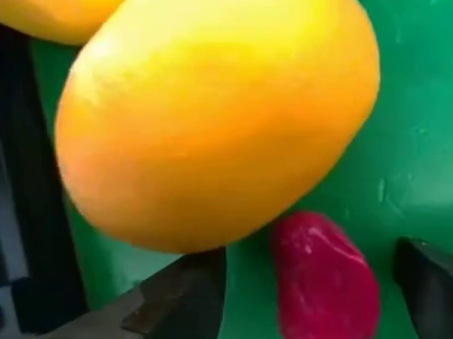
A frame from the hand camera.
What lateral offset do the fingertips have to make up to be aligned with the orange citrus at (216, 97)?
Best guess: 2.0cm to the left.
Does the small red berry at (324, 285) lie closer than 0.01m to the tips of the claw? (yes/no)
No
